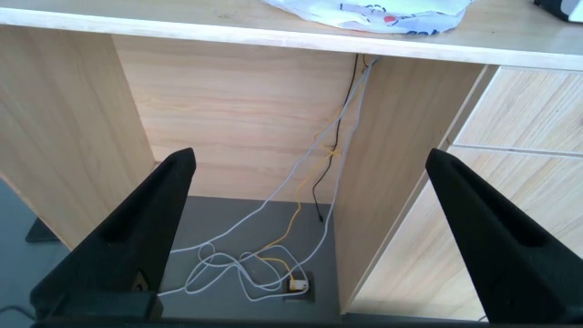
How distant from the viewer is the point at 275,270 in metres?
1.174

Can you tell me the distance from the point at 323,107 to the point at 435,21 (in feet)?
1.863

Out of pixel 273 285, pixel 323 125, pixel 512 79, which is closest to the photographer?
pixel 512 79

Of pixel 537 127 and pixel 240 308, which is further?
pixel 240 308

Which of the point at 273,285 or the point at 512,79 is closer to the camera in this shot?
the point at 512,79

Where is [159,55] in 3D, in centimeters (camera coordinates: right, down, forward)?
(-36.9, -32.9, 82.7)

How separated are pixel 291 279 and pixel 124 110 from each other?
2.765 ft

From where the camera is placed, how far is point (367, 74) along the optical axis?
0.834 metres

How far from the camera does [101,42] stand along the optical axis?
2.510 feet

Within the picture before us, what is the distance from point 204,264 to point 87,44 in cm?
84.7

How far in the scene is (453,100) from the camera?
0.447 m

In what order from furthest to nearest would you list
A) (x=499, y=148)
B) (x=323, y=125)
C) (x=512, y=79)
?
(x=323, y=125), (x=499, y=148), (x=512, y=79)

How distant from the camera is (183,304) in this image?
3.568ft

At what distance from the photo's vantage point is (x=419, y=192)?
1.784ft

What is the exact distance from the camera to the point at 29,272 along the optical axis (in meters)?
1.088

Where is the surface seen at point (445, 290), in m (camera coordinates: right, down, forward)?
(0.434, 0.332, 0.806)

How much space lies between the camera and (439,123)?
0.484 m

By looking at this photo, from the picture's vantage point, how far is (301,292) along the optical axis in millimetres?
1119

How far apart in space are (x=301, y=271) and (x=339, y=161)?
461 millimetres

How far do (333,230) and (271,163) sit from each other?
1.336 feet

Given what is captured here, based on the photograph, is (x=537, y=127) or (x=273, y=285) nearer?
(x=537, y=127)

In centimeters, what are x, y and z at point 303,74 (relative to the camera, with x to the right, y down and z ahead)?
(4.1, -27.8, 84.4)

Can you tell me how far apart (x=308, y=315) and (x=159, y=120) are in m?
0.884
